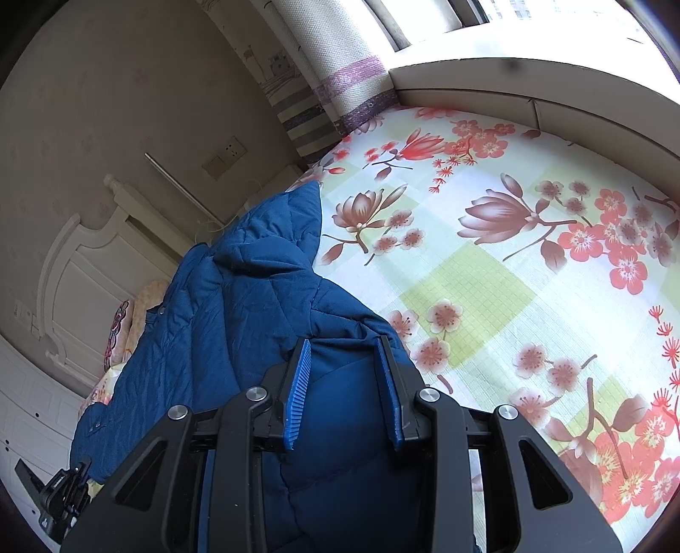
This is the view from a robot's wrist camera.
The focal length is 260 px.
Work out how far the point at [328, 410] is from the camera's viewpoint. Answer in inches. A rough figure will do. 4 in
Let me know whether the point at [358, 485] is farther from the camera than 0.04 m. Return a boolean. True
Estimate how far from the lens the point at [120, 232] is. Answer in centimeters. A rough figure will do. 79 cm
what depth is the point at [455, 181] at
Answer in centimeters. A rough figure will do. 18 cm
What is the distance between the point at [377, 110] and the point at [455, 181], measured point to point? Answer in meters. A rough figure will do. 0.21 m
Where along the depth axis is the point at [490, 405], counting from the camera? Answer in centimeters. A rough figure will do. 9 cm
